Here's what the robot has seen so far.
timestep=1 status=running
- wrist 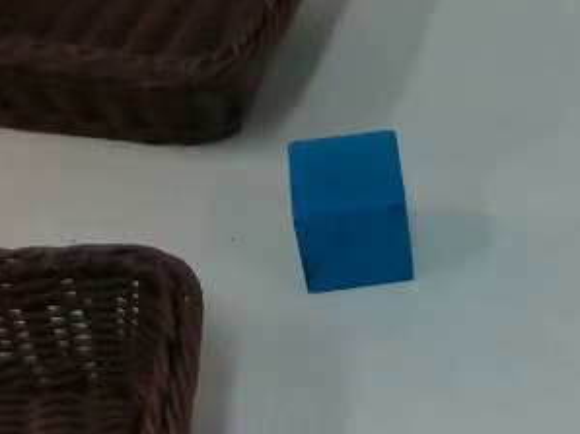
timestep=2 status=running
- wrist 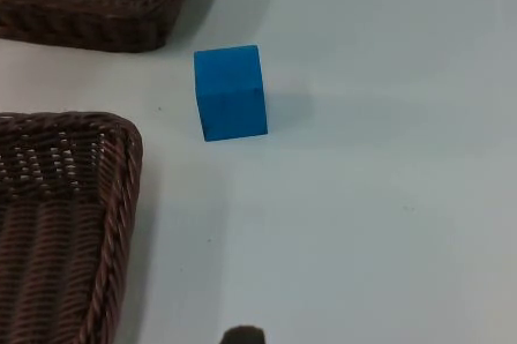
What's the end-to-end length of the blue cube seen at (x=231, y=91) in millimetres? about 68 millimeters
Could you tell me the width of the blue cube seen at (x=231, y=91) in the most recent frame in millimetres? about 48 millimeters
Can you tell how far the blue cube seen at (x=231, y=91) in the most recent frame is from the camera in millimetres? about 500 millimeters
